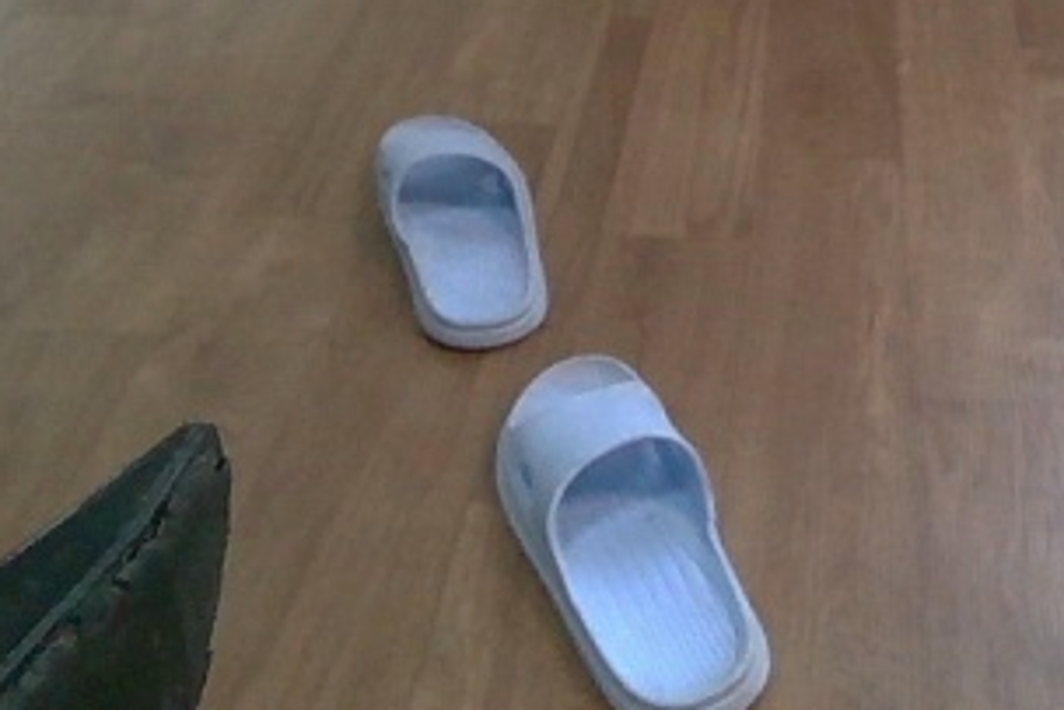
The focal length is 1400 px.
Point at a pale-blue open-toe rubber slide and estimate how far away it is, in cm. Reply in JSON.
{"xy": [603, 487], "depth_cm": 76.0}
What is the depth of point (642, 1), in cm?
133.5
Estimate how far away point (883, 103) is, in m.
1.168
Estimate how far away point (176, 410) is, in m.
0.850
